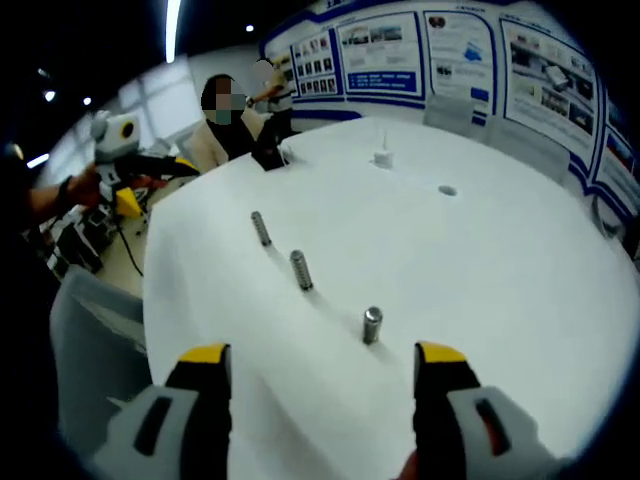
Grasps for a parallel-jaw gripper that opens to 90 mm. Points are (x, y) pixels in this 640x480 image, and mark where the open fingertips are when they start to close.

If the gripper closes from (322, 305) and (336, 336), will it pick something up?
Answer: No

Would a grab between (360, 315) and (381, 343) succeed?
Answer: Yes

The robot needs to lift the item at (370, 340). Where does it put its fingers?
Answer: [[357, 325], [385, 333]]

